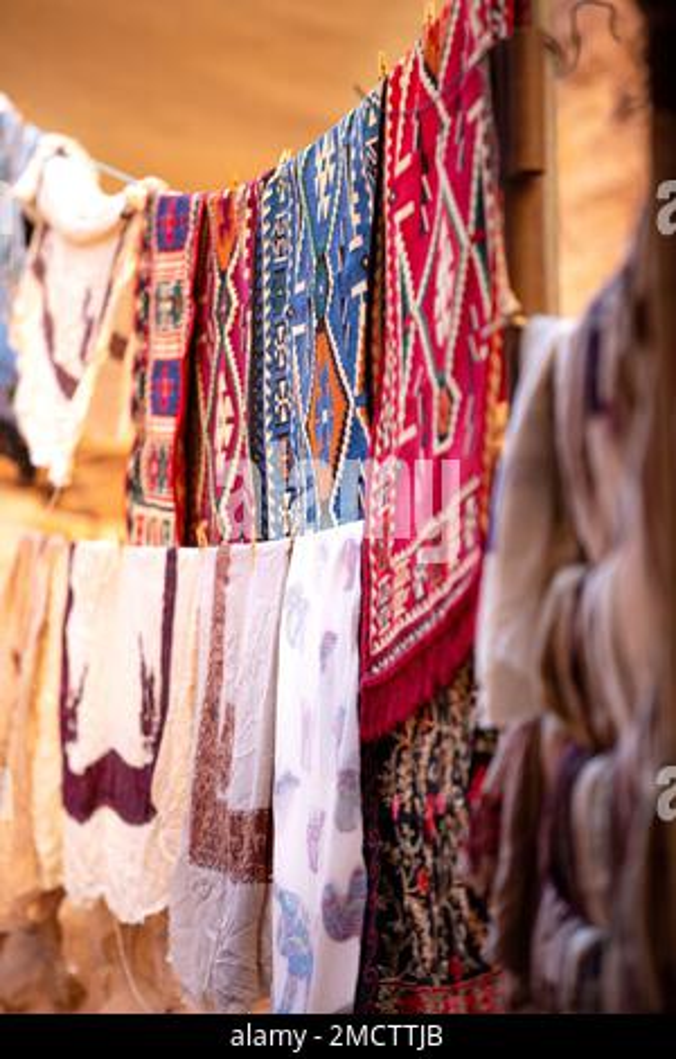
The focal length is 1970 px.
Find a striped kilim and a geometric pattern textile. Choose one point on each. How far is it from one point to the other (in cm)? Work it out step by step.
Striped kilim: pixel (224, 377), depth ≈ 421.8 cm
Geometric pattern textile: pixel (314, 330), depth ≈ 384.1 cm
Difference in the image plane ≈ 20.8 cm
Depth difference = 421.8 - 384.1 = 37.7 cm
Distance = sqrt(difference in the image plane^2 + depth difference^2) = sqrt(20.8^2 + 37.7^2) = 43.1 cm
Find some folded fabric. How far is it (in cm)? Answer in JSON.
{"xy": [318, 780], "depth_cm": 363.4}
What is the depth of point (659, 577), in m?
2.638
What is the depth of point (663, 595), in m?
2.631
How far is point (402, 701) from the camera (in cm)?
340.8
